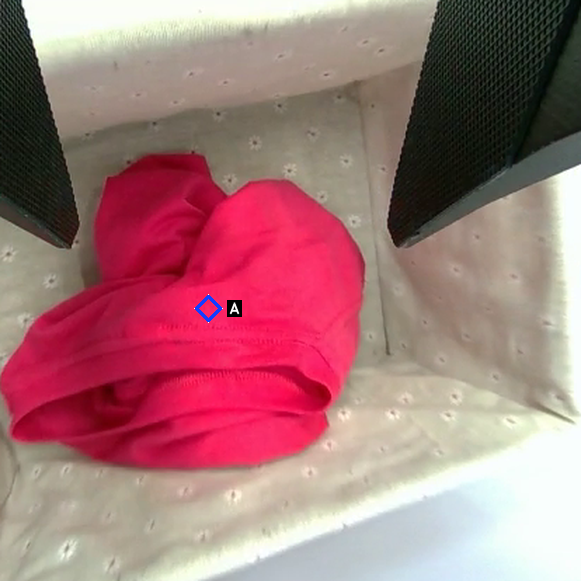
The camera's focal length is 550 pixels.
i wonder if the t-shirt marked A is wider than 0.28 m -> Nope.
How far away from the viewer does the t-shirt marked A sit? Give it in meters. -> 0.329
